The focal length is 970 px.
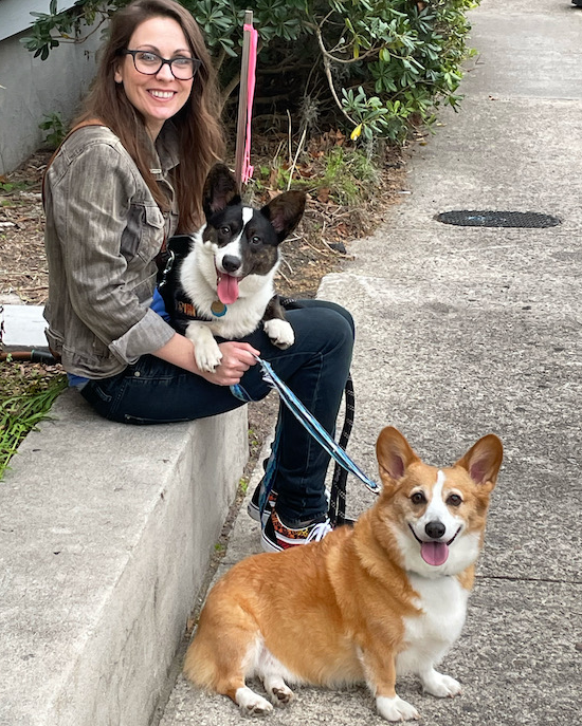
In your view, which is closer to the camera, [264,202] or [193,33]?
[193,33]

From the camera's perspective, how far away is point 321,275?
613cm

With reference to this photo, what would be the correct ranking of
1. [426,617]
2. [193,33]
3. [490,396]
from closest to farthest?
[426,617], [193,33], [490,396]

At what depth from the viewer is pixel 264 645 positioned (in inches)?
113

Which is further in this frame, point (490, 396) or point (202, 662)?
point (490, 396)

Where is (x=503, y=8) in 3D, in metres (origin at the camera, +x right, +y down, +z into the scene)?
(3.34, -5.58, 15.18)

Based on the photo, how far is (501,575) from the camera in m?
3.42

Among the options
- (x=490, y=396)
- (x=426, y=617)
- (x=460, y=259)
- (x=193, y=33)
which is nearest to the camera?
(x=426, y=617)

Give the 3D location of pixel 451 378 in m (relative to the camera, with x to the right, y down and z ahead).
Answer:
(0.81, 0.08, 4.87)

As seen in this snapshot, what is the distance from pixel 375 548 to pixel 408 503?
0.19 m

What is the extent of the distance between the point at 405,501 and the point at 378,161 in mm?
5836

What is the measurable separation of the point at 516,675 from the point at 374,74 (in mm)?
5658

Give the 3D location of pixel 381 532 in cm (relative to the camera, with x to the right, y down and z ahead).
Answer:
(26, 48, 275)

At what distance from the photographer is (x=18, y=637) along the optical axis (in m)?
2.13

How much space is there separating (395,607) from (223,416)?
1.17 m

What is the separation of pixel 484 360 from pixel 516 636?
2.16 metres

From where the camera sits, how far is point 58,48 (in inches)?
306

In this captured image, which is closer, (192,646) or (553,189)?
(192,646)

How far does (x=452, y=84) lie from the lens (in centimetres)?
795

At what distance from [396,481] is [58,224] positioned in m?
1.27

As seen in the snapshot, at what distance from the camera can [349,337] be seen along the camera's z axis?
3.43 m

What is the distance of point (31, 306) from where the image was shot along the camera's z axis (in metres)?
4.62

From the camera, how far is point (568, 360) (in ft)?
16.6
